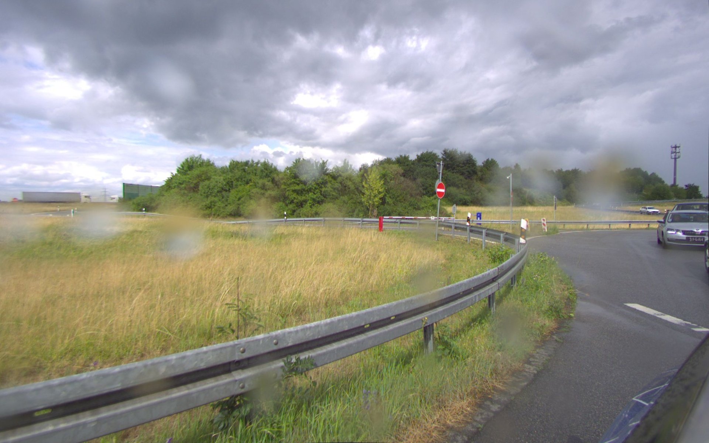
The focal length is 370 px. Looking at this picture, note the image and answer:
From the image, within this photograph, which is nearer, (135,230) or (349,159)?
(135,230)

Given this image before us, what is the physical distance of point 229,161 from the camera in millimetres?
69674

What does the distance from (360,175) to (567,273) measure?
149ft

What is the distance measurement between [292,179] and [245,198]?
25.8 feet

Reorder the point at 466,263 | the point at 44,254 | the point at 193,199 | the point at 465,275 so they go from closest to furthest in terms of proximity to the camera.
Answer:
the point at 465,275, the point at 466,263, the point at 44,254, the point at 193,199

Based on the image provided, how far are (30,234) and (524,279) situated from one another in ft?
82.2

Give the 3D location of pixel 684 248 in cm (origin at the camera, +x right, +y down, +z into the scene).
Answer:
(1210, 107, 1327)

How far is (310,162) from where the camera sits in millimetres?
60101

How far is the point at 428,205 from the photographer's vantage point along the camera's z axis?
4945 centimetres

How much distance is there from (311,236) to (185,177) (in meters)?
50.9

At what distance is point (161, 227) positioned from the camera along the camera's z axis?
2789cm

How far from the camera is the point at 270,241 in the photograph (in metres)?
21.7

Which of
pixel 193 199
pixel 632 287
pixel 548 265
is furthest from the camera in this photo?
pixel 193 199

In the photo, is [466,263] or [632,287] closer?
[632,287]

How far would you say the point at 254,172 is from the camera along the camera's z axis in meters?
60.2

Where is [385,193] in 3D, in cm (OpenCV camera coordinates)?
(478, -308, 4951)

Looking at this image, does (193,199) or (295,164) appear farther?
(193,199)

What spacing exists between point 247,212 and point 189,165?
24.1 meters

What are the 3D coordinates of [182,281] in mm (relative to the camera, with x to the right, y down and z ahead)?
(-3953, 1462, 8661)

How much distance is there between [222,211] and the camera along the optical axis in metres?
54.5

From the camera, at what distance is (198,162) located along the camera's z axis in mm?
65999

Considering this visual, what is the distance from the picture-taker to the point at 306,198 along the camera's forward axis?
5135 centimetres

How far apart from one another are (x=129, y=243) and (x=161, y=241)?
171cm
